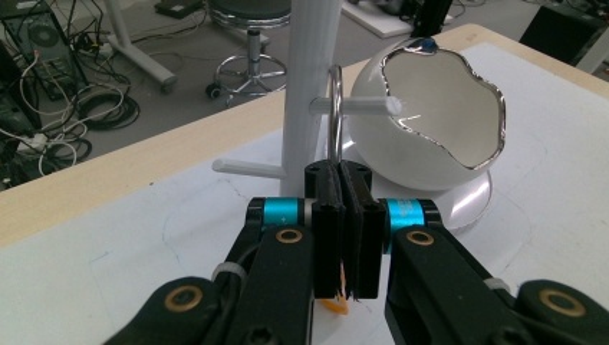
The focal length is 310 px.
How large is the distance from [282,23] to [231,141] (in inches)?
32.71

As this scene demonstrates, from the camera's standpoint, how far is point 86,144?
118.3cm

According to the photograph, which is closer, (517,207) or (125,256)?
(125,256)

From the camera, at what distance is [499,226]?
287mm

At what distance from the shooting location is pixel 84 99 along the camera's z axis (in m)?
1.32

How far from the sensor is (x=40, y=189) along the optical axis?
0.28 metres

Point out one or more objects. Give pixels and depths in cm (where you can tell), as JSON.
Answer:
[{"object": "peg", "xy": [355, 107], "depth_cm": 12.4}, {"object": "key ring", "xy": [333, 114]}]

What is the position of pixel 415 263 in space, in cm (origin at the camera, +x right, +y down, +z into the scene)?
(2.2, 1.8, 6.2)

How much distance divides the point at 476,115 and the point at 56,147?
1.39 m

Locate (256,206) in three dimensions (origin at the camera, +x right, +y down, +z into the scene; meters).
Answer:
(-0.014, 0.009, 0.088)

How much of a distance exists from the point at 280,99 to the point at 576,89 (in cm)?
45.8

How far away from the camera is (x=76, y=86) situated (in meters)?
1.32

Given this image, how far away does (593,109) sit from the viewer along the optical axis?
44.3cm

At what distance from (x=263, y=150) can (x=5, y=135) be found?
1.29m

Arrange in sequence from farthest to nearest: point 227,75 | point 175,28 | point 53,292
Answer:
point 175,28
point 227,75
point 53,292

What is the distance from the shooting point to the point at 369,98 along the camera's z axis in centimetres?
11.8

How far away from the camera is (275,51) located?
1.77 metres

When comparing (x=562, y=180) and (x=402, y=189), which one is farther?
(x=562, y=180)
